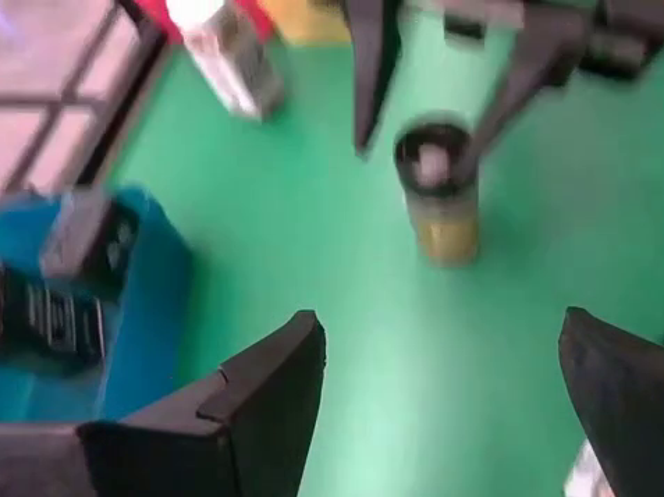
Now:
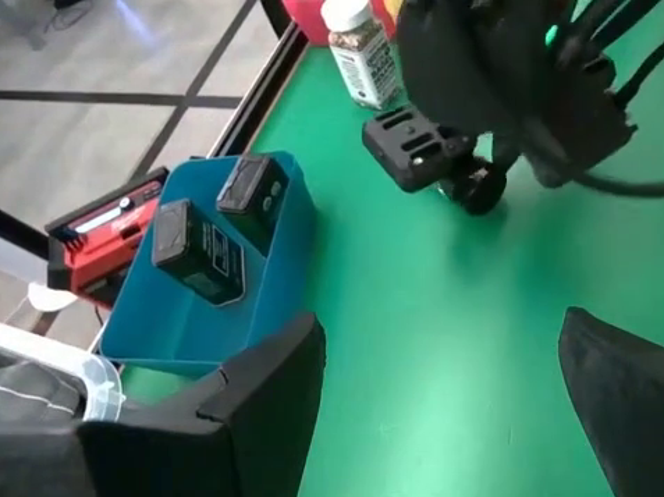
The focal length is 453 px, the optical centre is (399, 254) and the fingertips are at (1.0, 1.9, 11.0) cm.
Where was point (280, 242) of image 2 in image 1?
[137, 297]
